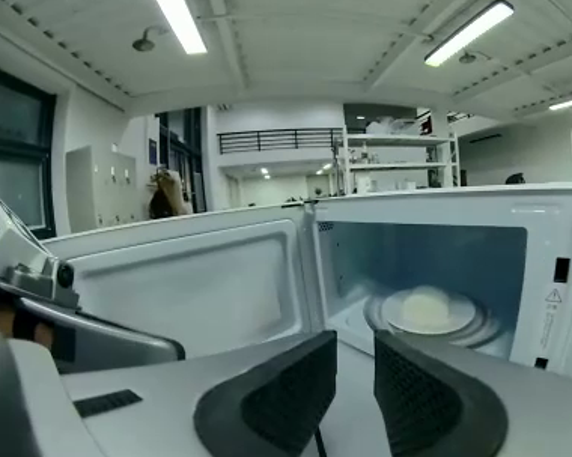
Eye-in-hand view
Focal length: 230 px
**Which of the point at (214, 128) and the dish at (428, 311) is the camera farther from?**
That would be the point at (214, 128).

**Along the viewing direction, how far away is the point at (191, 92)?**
Around 3376 millimeters.

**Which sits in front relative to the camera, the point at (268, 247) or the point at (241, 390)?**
The point at (241, 390), by the look of it.

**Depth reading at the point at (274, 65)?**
Around 2735 millimeters.

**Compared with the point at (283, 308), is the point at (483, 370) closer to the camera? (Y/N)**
Y.

